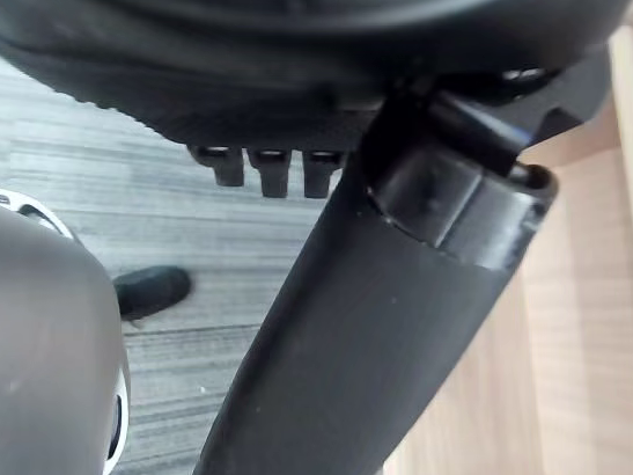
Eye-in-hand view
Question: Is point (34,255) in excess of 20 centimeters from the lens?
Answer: No

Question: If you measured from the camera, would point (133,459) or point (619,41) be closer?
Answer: Point (619,41)

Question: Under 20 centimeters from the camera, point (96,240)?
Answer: No

